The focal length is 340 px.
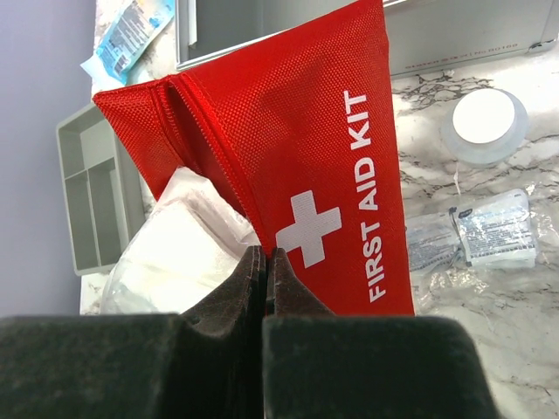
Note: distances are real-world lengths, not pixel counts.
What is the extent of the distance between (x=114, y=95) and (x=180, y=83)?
0.03 meters

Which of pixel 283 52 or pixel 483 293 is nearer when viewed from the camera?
pixel 283 52

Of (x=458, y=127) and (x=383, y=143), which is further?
(x=458, y=127)

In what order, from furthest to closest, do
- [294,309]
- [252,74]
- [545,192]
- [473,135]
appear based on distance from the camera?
[545,192] > [473,135] > [252,74] > [294,309]

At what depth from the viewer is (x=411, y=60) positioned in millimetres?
259

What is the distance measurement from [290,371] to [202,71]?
0.378 ft

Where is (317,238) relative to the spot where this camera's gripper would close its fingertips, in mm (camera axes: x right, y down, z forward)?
(22, -7, 5)

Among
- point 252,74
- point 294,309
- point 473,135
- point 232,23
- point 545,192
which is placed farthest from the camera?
point 232,23

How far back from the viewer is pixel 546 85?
9.56 inches

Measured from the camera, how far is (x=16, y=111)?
494mm

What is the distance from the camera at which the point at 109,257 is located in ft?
1.61

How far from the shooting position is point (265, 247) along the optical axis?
13.5cm

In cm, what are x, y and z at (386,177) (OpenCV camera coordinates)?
(5.0, -1.6, 16.4)

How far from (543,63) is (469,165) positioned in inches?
3.33

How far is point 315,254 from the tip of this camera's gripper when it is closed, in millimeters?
22

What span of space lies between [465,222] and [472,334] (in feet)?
0.30

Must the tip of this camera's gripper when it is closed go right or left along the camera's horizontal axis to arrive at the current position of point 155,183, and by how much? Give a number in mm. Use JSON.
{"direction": "left", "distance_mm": 54}

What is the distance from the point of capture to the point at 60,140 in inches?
20.71

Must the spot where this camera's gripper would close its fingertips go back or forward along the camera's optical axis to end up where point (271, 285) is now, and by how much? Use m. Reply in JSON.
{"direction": "back", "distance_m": 0.052}

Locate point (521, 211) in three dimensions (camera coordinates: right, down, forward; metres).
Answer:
(0.172, 0.000, 0.243)

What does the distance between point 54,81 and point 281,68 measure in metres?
0.56

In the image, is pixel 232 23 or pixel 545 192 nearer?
pixel 545 192

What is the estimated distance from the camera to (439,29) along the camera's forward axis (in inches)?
8.27

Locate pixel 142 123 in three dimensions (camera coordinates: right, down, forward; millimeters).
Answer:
(-53, -34, 130)

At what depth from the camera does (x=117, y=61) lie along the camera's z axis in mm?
462

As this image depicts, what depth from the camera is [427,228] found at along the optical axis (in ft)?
0.92

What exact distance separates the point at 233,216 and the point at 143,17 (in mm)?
417
